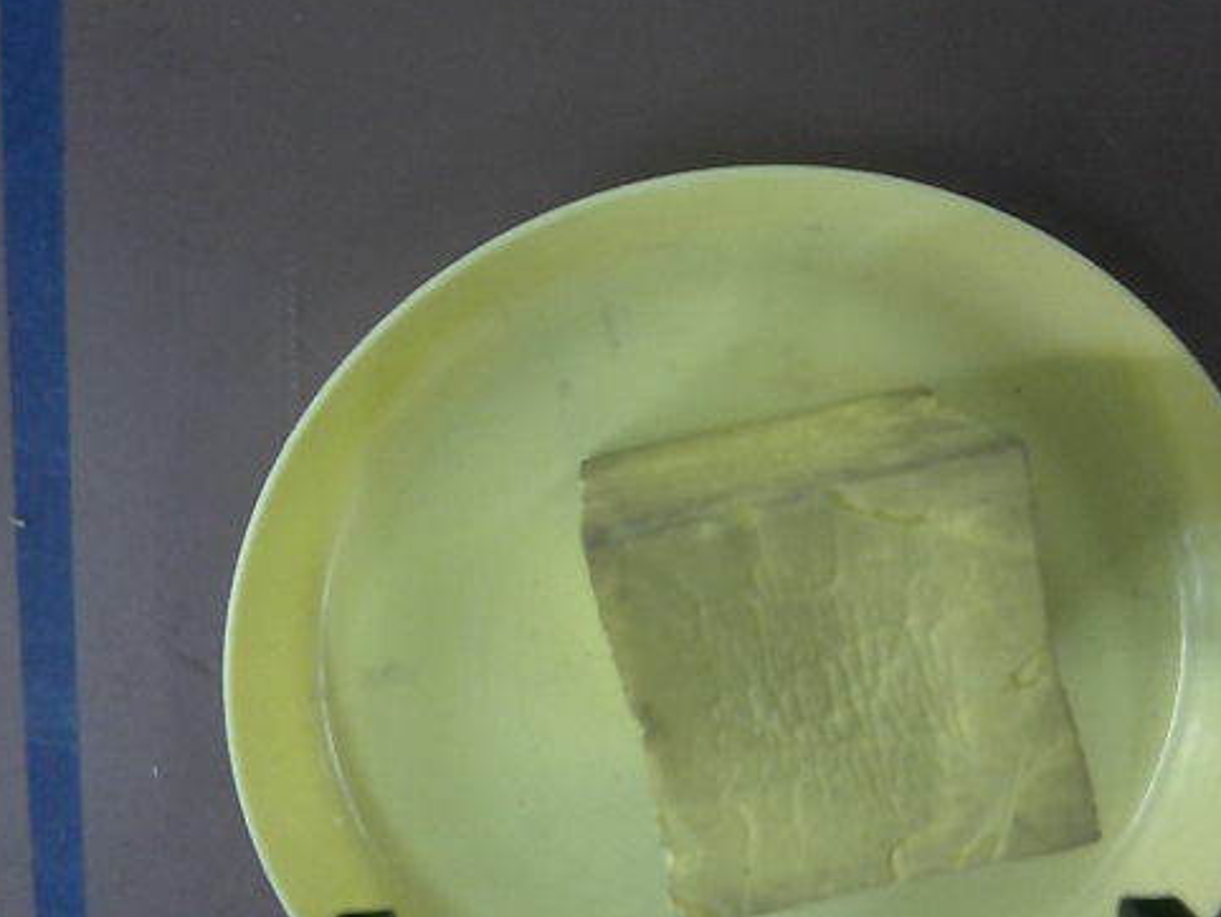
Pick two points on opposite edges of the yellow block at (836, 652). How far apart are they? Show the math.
True span ≈ 5.7 cm
Edges: (626, 698), (1047, 607)
Span in pixels = √((1047 - 626)² + (698 - 607)²) = 431 px
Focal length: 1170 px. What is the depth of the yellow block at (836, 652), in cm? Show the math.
Depth = focal length · true span / span in pixels = 1170 · 5.7 / 431 = 15.5 cm
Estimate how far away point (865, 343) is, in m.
0.202
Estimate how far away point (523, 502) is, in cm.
20.9
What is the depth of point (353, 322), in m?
0.203
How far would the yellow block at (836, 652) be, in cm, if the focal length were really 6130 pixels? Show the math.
Depth = focal length · true span / span in pixels = 6130 · 5.7 / 431 = 81.1 cm
